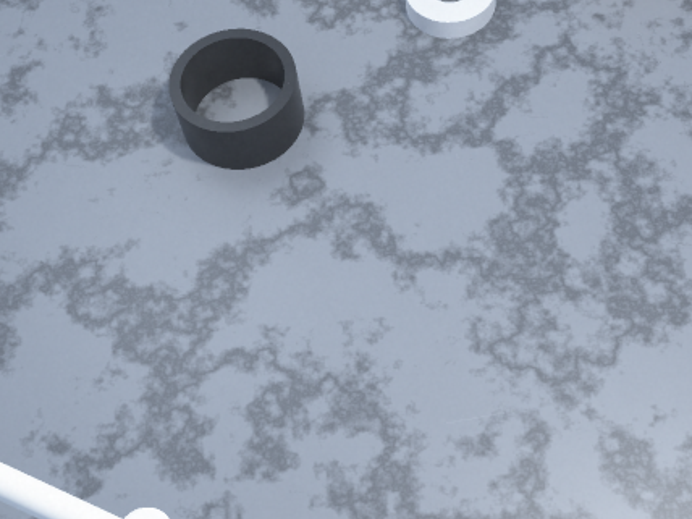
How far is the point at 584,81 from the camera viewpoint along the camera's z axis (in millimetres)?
897

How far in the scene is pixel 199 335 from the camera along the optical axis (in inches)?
32.39

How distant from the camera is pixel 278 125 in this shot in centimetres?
86.1

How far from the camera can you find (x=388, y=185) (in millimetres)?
868

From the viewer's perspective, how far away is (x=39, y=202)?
2.915 feet

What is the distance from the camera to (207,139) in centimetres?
86.0

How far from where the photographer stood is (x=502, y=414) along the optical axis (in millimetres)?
774
